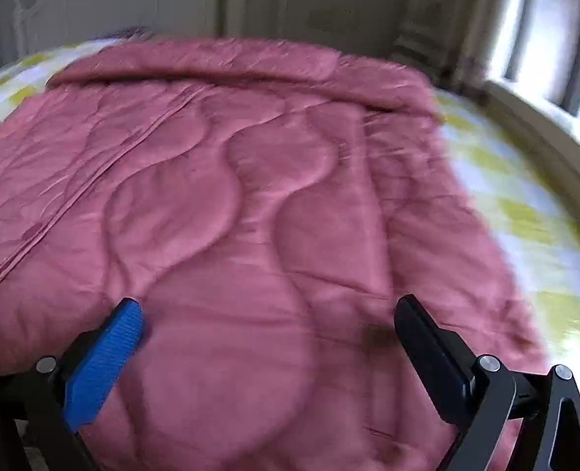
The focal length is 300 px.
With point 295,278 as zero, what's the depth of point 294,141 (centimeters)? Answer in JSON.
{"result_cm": 8.7}
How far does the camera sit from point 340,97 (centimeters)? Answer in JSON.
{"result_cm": 27.8}
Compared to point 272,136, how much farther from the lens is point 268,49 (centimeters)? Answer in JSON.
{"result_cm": 10.7}
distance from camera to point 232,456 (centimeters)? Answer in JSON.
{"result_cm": 6.6}
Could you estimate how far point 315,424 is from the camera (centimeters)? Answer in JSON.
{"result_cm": 7.5}
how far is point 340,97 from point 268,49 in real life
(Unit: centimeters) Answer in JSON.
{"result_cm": 11.6}
